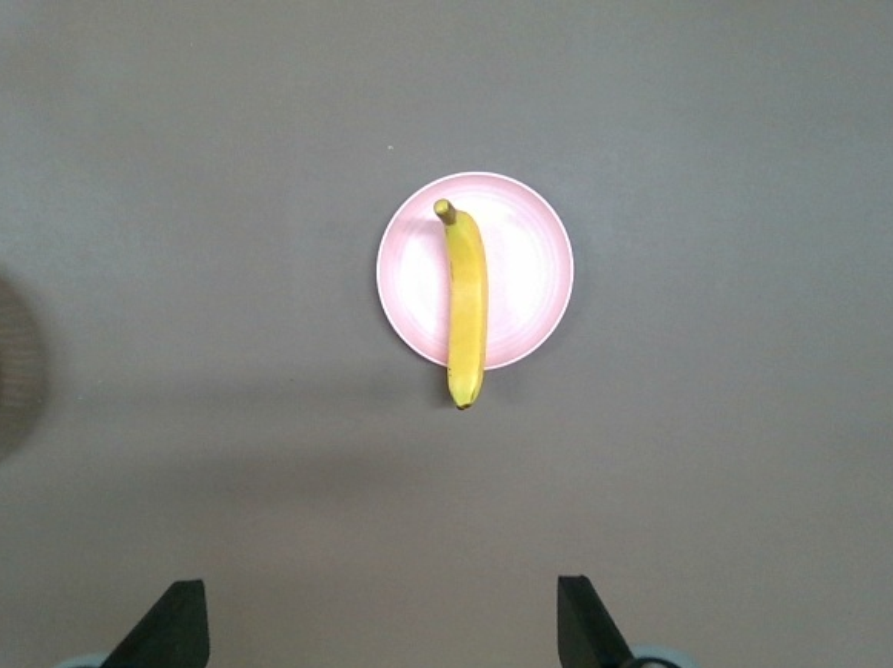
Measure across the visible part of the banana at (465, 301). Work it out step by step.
Actual span ~ 17.8 cm
Opposite edges: (458, 211), (473, 400)
Span in pixels = sqrt((473 - 458)**2 + (400 - 211)**2) = 190 px
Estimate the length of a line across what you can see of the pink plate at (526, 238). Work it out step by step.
Actual span ~ 19.6 cm
Opposite edges: (377, 270), (572, 270)
Span in pixels = 572 - 377 = 195 px
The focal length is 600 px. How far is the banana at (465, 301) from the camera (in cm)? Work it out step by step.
Distance from the camera = focal length * actual span / span in pixels = 600 * 17.8 / 190 = 56.2 cm
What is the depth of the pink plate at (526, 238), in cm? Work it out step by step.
Distance from the camera = focal length * actual span / span in pixels = 600 * 19.6 / 195 = 60.3 cm
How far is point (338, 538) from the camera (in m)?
0.658
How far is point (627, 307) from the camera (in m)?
0.619
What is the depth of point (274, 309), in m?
0.623
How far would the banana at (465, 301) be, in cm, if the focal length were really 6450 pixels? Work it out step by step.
Distance from the camera = focal length * actual span / span in pixels = 6450 * 17.8 / 190 = 604.3 cm
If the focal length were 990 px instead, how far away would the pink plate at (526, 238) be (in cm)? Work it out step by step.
Distance from the camera = focal length * actual span / span in pixels = 990 * 19.6 / 195 = 99.5 cm
